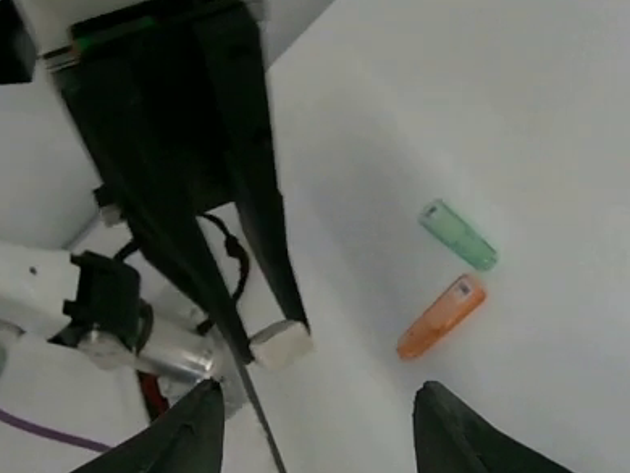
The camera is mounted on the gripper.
Compute the depth of the spot at (508, 402) in camera coordinates.
Roughly 17.4 in.
Compute the depth of the spot at (92, 426) in camera coordinates.
Roughly 28.0 in.
Compute the depth of the spot at (592, 212) in camera coordinates.
Roughly 18.4 in.
Compute the depth of the spot at (120, 349) in camera coordinates.
Roughly 22.2 in.
